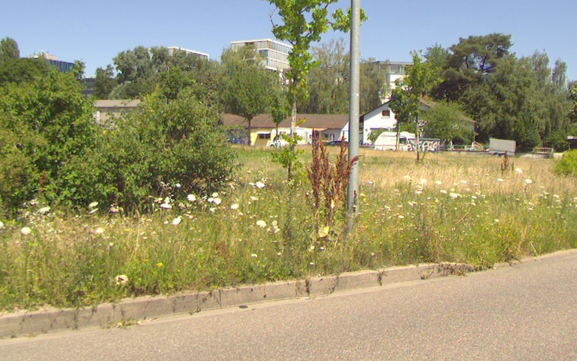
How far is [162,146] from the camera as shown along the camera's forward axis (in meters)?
8.40

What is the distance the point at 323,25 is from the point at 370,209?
13.5ft

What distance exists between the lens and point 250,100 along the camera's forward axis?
49711 mm

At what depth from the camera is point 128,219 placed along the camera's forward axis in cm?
746

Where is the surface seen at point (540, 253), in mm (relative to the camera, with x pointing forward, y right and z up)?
(8315, 3626, -1006)

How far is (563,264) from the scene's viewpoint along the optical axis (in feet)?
25.0

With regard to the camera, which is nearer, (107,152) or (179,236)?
(179,236)

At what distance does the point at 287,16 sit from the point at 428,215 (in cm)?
442

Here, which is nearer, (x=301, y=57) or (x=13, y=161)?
(x=13, y=161)

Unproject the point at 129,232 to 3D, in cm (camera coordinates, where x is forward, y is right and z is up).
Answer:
(615, -180, -57)

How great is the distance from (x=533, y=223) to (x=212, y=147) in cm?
506

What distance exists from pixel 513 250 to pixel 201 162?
4.62 meters

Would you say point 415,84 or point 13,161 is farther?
point 415,84

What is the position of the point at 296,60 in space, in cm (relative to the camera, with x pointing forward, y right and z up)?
(995, 14, 210)

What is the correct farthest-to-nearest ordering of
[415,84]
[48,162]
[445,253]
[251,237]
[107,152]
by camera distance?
[415,84] → [48,162] → [107,152] → [445,253] → [251,237]

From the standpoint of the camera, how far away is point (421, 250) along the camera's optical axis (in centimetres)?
703

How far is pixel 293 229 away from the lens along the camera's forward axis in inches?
237

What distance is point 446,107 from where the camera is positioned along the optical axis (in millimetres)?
68169

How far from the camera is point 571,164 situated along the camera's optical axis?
60.6ft

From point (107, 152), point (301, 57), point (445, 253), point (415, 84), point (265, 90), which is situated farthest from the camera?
point (265, 90)

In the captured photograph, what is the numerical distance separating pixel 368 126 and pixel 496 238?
233ft

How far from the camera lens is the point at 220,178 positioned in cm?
929

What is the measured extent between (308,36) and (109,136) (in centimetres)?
432
